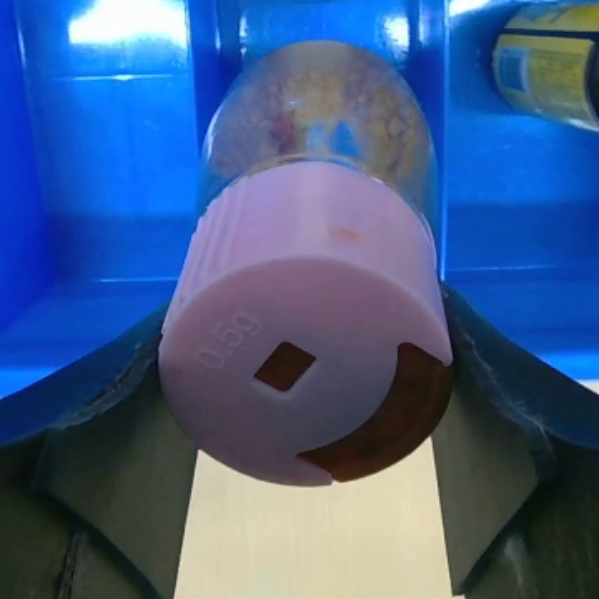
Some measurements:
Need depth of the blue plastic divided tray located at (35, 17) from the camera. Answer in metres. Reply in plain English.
Approximately 0.260m.
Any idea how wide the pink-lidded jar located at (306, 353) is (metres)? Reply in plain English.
That'd be about 0.042m.
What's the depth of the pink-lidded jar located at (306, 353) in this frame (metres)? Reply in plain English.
Its depth is about 0.100m.
